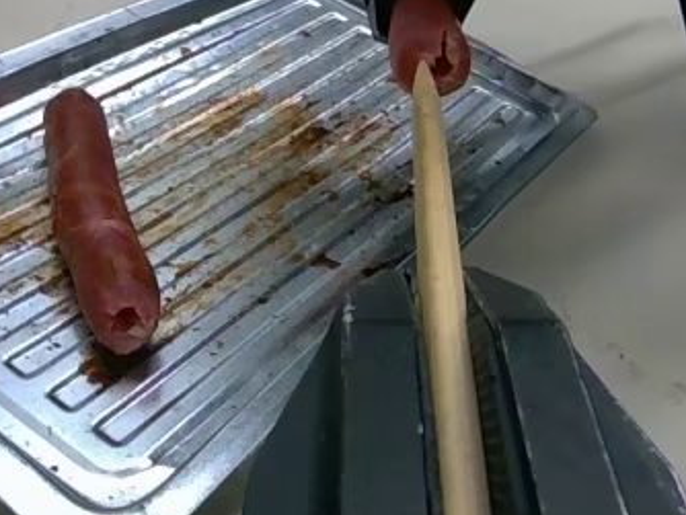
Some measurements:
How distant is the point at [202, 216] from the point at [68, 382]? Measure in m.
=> Roughly 0.064 metres.
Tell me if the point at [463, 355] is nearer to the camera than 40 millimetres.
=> No.
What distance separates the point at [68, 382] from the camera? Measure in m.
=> Roughly 0.170 metres.
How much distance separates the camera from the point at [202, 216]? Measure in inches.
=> Roughly 8.6 inches.
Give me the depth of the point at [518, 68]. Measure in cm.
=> Roughly 30.2 centimetres.
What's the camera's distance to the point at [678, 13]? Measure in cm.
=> Roughly 40.8 centimetres.
